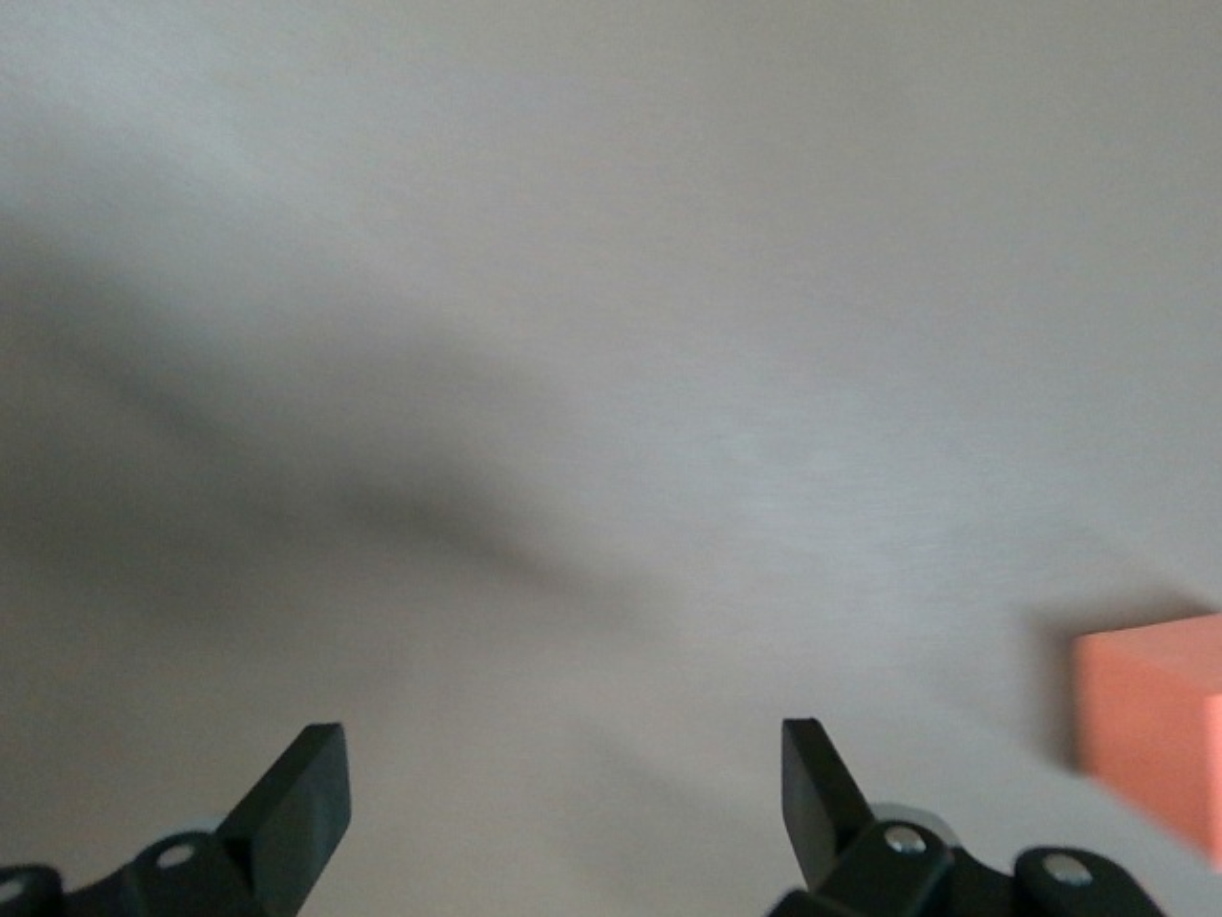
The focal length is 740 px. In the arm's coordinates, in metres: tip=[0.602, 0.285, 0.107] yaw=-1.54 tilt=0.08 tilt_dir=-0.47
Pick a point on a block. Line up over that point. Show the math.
Block: pixel (1148, 682)
Going straight down, the gripper lands at: (572, 609)
Error right in the image ≈ 0.197 m
Error up in the image ≈ -0.022 m
Image right, in the arm's axes = (cos(yaw), sin(yaw)) = (cos(-1.54), sin(-1.54)) = (0.031, -1.000)
Image up, in the arm's axes = (-sin(yaw), cos(yaw)) = (1.000, 0.031)
Move = error right × image right + error up × image up = 0.197 × (0.031, -1.000) + (-0.022) × (1.000, 0.031) = (-0.016, -0.198) m
Goal = tip + move = (0.602, 0.285) + (-0.016, -0.198) = (0.586, 0.087) m
Length of the move = √((-0.016)² + (-0.198)²) = 0.199 m
Lined up before the move (within 0.02 m)? 0.199 ≥ 0.02, so no
